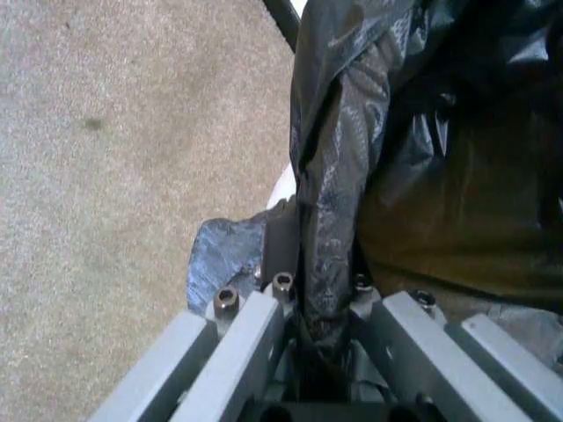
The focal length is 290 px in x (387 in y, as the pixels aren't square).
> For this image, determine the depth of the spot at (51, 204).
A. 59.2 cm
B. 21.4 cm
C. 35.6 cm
C
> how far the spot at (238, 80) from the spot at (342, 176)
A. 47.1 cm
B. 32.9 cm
A
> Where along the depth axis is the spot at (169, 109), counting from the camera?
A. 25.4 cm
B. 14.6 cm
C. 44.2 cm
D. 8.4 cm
C
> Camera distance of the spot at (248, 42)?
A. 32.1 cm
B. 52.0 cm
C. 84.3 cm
B
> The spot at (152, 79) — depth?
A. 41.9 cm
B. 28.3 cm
A
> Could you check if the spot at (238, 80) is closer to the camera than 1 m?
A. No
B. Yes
B
